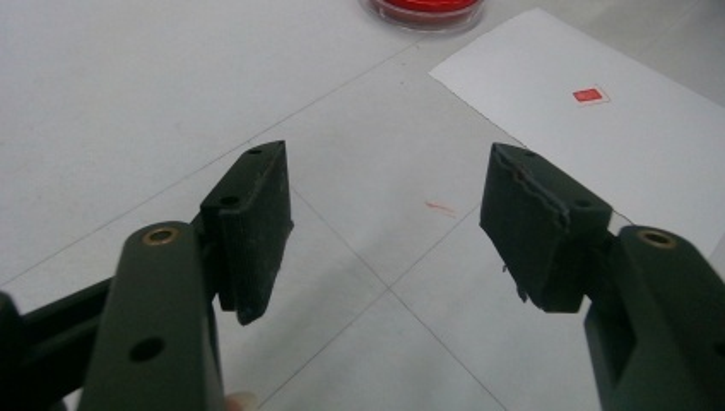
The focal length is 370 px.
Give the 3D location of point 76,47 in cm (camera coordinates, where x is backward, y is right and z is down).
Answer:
(-19.5, -15.2, -8.4)

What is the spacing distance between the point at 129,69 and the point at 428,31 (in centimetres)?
16.4

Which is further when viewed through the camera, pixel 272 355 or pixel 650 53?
pixel 650 53

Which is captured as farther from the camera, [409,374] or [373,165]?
[373,165]

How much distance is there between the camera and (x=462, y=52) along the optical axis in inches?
8.26

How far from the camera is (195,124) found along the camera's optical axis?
0.17 metres

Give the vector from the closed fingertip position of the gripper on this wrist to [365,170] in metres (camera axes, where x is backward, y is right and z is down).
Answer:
(-0.057, -0.004, -0.011)

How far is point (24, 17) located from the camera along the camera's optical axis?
0.20 meters

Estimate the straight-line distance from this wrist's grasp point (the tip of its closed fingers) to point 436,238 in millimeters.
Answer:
51

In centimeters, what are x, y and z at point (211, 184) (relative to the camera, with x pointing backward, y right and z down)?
(-15.6, -6.4, -0.9)

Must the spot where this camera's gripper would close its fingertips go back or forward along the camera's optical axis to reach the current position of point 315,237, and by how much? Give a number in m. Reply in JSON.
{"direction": "forward", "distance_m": 0.038}

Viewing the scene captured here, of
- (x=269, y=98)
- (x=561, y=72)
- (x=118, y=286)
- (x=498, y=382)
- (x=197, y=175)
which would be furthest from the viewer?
(x=561, y=72)

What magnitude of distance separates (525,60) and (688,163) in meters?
0.09

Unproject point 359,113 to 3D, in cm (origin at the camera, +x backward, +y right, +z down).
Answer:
(-18.1, -0.1, -4.5)

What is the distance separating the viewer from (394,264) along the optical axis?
142mm

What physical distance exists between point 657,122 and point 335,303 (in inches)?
7.35

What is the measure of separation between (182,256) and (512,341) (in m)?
0.11

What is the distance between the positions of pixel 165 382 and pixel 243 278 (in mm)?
36

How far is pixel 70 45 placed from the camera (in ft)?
0.64

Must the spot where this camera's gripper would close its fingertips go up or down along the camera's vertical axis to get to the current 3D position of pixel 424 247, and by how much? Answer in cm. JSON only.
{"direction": "down", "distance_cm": 2.1}

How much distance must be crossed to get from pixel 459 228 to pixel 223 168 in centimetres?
10.3

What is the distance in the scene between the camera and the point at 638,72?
20.9cm

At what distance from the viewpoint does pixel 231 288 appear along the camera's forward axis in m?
0.08

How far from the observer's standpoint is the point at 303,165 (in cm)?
16.4

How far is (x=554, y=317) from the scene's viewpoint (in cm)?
13.4

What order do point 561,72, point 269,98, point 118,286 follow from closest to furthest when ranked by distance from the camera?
point 118,286 < point 269,98 < point 561,72

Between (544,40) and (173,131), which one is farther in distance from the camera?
(544,40)
